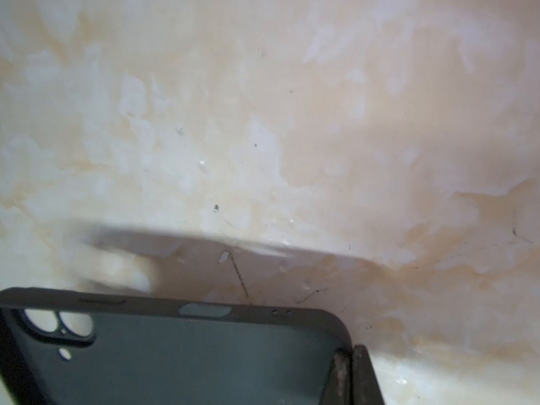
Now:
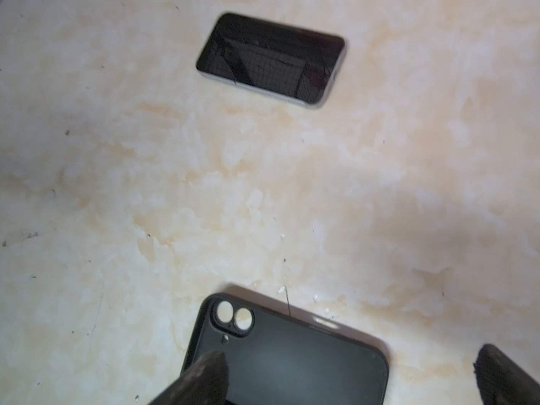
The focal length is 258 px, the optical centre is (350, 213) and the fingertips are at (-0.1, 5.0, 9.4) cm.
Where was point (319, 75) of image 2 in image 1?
out of view
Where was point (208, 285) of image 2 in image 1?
[107, 263]
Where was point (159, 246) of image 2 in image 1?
[4, 211]
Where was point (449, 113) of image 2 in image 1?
out of view
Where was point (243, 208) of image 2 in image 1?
[116, 119]
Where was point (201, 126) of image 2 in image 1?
out of view
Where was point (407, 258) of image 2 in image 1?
[444, 173]
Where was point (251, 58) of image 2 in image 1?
out of view
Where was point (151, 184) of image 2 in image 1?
out of view
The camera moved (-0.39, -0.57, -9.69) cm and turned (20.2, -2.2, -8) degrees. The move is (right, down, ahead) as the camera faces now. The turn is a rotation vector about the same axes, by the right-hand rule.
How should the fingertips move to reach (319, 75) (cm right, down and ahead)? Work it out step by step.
Same point in image 1: out of view, so can't triangulate
Depth ≈ 23.5 cm
Right of the camera ≈ -2.7 cm
Down from the camera ≈ -11.8 cm
Offset = (right, down, depth) − fingertips = (-2.7, -11.8, 23.5) − (-0.1, 5.0, 9.4) = (-2.6, -16.8, 14.1) cm
Between the fingers? no
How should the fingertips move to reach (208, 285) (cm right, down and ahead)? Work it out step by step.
Same point in image 1: (107, 263)
Lens distortion: small
With the camera's turn undone = (107, 263) rotated by (-20.2, 2.2, 8) degrees = (87, 325)
Disparity in x = 87 − 208 = -121 px
Pixels from centre = 87 − 350 = -263 px
Depth = (focal length × move right − pixels from centre × move ahead) ÷ disparity = (258 × (-0.39) − (-263) × (-9.69)) ÷ (-121) = (-100.62 − 2548.47) ÷ (-121) = -2649.09 ÷ (-121) = 21.9 cm
Right of the camera ≈ -12.0 cm
Down from the camera ≈ 5.7 cm
Offset = (right, down, depth) − fingertips = (-12.0, 5.7, 21.9) − (-0.1, 5.0, 9.4) = (-11.9, 0.7, 12.5) cm
Between the fingers? no
